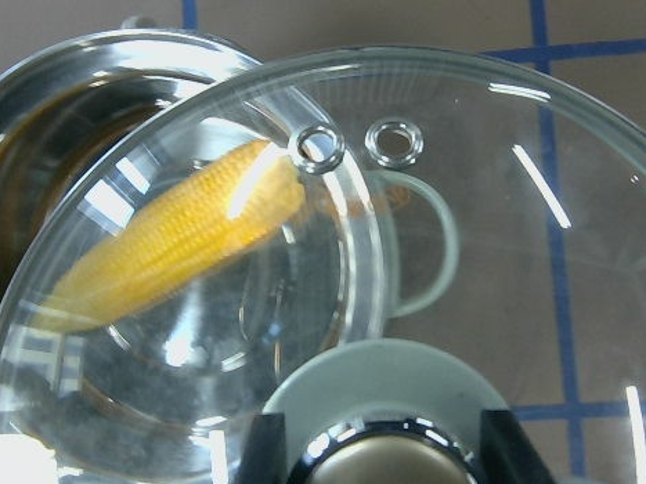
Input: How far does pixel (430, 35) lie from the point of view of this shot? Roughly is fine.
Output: 44 centimeters
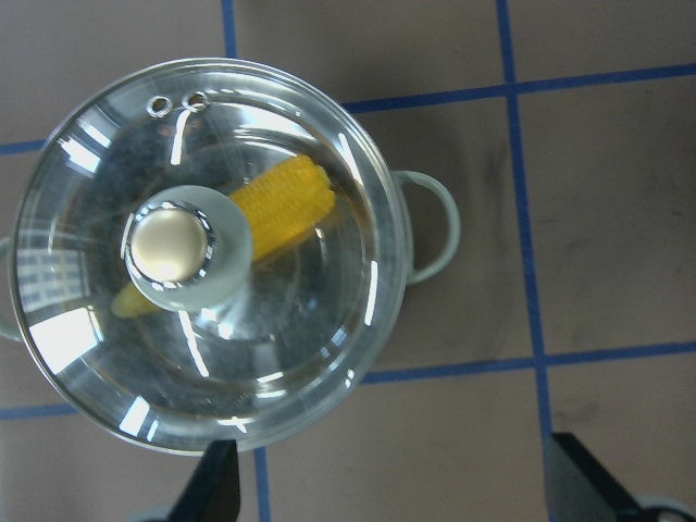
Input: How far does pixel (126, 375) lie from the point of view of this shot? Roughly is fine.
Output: 32 centimeters
